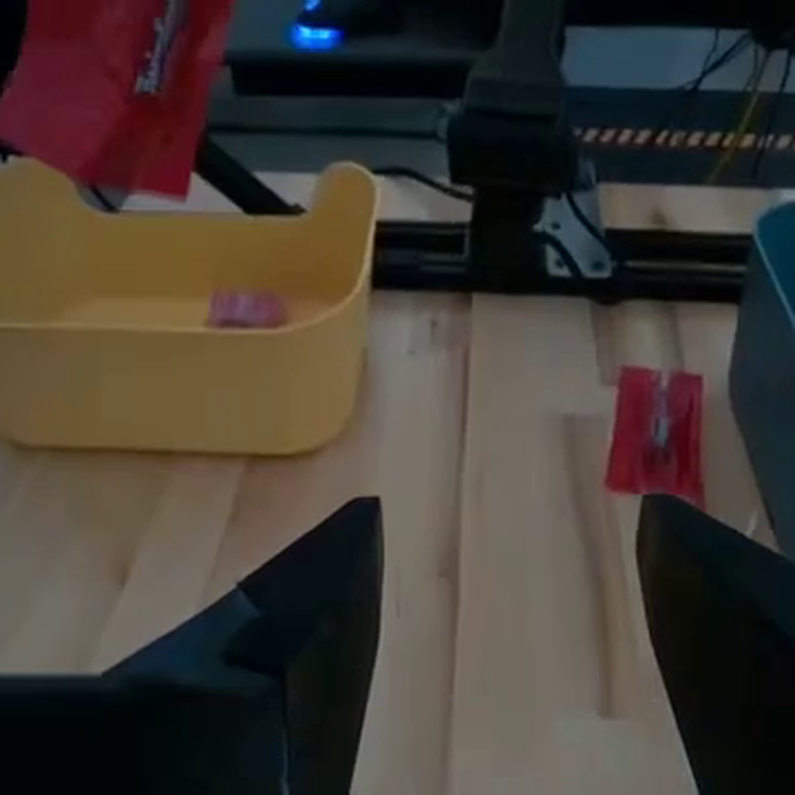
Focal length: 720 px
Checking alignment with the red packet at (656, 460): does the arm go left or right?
Easy: right.
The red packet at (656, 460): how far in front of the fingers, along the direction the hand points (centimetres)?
About 31.5 centimetres.
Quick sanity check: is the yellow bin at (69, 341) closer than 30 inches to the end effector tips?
Yes.
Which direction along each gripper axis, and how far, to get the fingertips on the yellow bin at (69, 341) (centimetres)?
Move 19.6 centimetres to the left, 4.6 centimetres down and 26.2 centimetres forward.
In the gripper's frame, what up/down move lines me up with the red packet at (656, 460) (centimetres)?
The gripper's vertical error to the red packet at (656, 460), expressed in its own frame, is 13.9 centimetres down.
